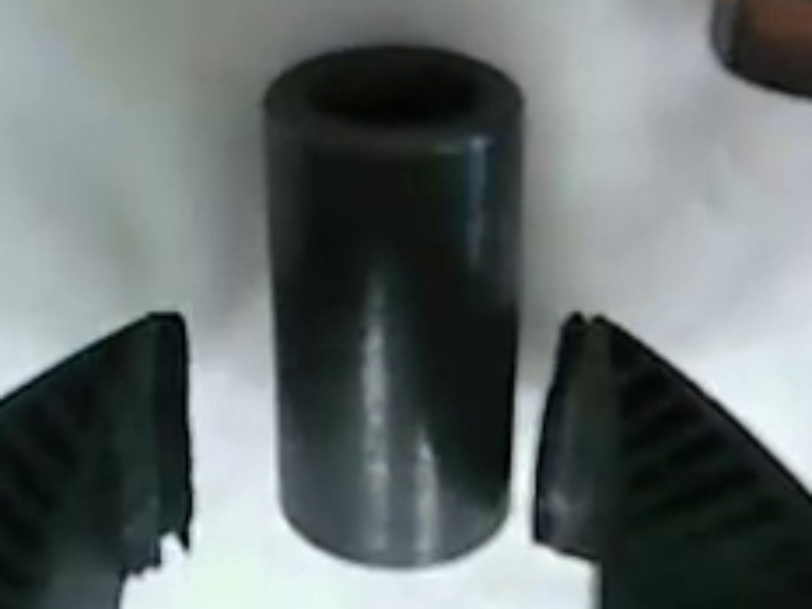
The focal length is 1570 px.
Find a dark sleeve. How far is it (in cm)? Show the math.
Position in the image: (390, 302)
Opposite edges: (392, 47), (392, 568)
Apparent span = 568 - 47 = 521 px
Actual span: about 4.2 cm
Distance = focal length * actual span / apparent span = 1570 * 4.2 / 521 = 12.7 cm
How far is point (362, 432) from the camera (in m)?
0.123
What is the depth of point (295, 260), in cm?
12.0
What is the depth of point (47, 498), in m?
0.107
